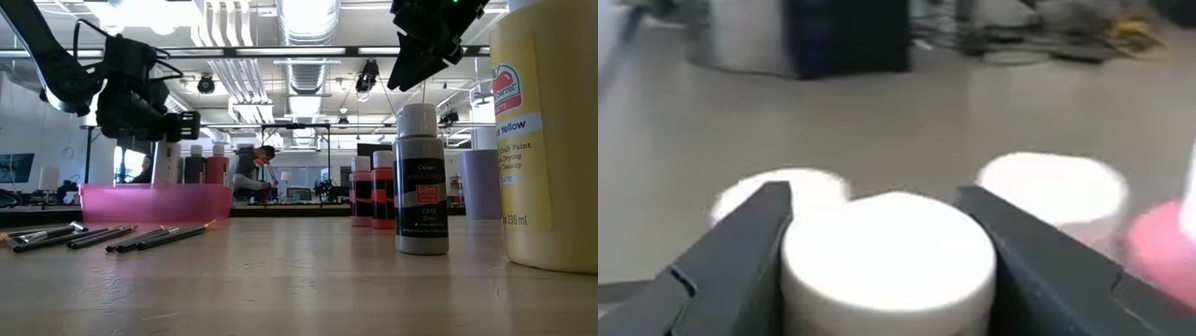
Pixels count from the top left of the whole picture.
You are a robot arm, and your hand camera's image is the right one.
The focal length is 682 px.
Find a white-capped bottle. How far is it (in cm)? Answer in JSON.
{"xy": [888, 276], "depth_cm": 8.1}
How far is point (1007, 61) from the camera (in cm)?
266.9
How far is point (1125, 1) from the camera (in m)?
3.067
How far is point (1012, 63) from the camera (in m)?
2.647
